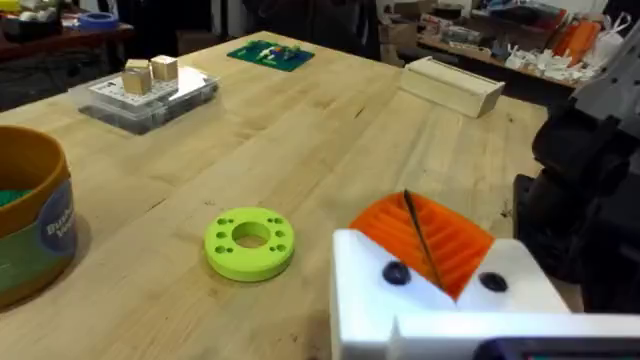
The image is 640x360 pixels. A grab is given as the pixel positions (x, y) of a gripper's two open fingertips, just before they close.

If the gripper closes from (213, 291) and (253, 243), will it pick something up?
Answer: Yes

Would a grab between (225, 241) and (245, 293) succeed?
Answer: No

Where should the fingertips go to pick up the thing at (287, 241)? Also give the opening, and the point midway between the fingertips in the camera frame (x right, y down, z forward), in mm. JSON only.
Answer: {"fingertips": [[194, 275], [256, 246]], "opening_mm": 65, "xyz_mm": [-86, 73, 349]}

